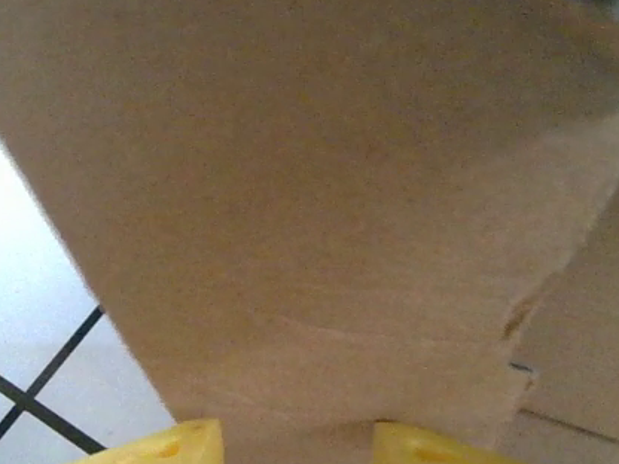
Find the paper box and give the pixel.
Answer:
(304, 174)

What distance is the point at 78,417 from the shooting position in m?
0.169

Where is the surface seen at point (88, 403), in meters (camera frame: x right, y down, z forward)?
(-0.066, 0.051, 0.171)

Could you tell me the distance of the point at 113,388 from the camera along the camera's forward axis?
0.174 meters

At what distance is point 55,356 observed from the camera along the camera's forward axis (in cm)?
18.2

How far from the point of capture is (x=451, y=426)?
0.090 meters

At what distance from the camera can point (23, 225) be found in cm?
21.4

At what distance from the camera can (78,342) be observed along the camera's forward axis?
0.184m

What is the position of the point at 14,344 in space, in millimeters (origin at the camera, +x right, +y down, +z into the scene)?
(-95, 36, 185)

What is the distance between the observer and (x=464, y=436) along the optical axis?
9.2 cm

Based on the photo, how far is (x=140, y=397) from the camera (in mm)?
171
